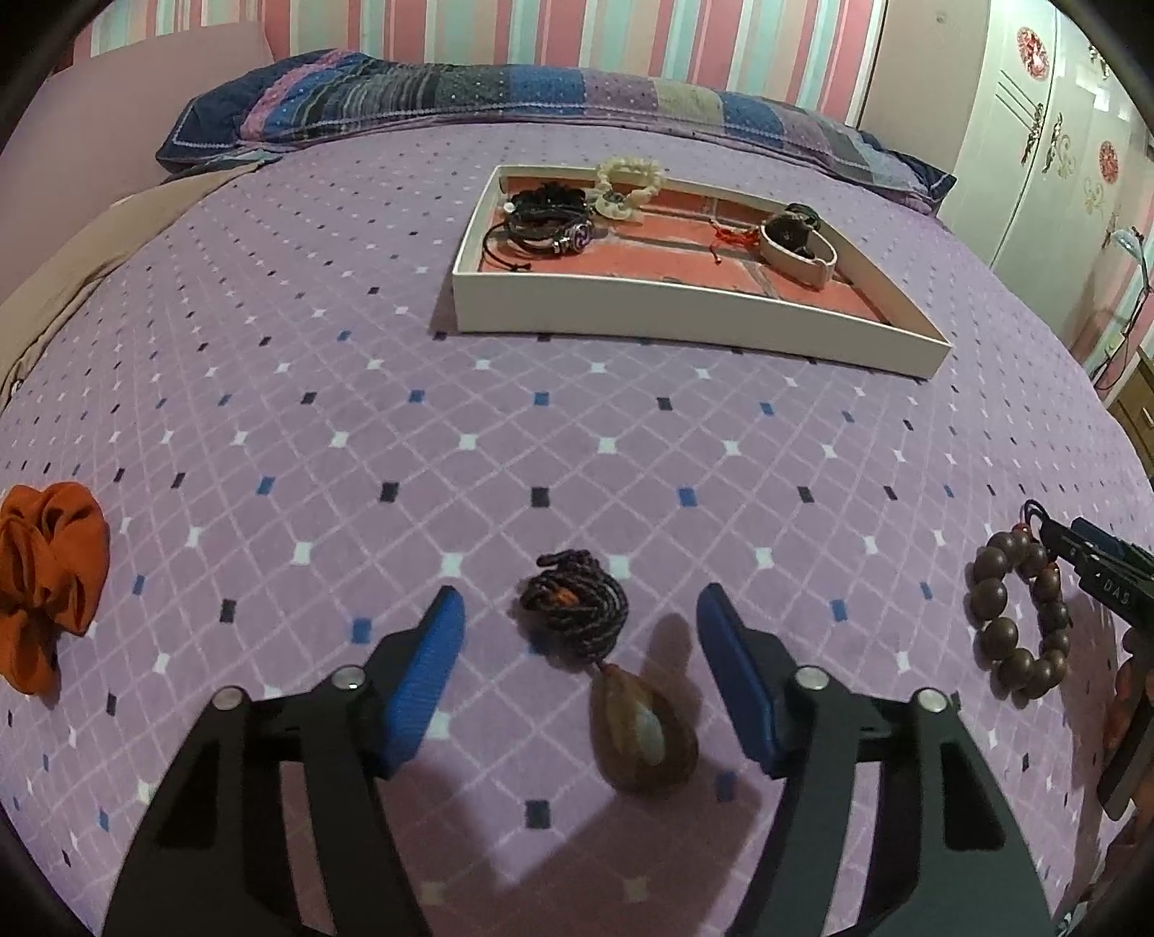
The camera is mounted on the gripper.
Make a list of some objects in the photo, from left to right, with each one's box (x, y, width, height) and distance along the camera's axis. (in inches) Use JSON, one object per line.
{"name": "white shallow box", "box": [453, 165, 498, 213], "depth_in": 8.0}
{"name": "black cord bracelet", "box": [483, 200, 111, 72], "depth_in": 11.1}
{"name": "brown pendant necklace", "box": [521, 550, 178, 245], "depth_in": 3.9}
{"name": "red string bracelet", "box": [710, 219, 48, 46], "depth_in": 13.4}

